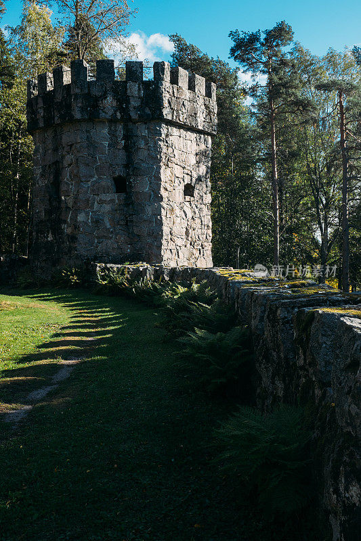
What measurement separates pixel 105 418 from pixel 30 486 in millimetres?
1291

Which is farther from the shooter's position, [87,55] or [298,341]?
[87,55]

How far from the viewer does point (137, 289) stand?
42.1 ft

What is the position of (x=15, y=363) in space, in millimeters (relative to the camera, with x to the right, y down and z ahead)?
(-2422, 1365, 6566)

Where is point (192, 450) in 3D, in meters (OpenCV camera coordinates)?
(0.10, 1.63, 4.04)

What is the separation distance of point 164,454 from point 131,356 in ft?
10.4

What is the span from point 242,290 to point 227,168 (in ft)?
88.0

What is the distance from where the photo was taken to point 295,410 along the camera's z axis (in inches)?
122

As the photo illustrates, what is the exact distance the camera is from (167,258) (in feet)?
56.4

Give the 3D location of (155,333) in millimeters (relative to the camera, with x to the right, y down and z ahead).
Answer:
(-481, 1217, 8609)

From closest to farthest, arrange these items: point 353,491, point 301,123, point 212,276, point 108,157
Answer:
point 353,491
point 212,276
point 108,157
point 301,123

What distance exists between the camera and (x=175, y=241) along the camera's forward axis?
57.6ft

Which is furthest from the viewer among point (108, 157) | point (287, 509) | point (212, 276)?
point (108, 157)

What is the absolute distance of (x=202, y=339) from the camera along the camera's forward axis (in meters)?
5.47

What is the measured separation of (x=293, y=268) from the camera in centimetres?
2641

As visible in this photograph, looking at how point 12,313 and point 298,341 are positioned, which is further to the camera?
point 12,313

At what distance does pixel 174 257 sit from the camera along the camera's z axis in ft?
57.4

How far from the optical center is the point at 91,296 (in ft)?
46.0

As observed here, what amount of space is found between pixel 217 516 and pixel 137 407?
6.52ft

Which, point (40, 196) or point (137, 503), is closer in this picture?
point (137, 503)

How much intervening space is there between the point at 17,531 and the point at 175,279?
9.82 metres

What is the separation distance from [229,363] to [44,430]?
2.00 meters

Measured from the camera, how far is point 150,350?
7.39 meters
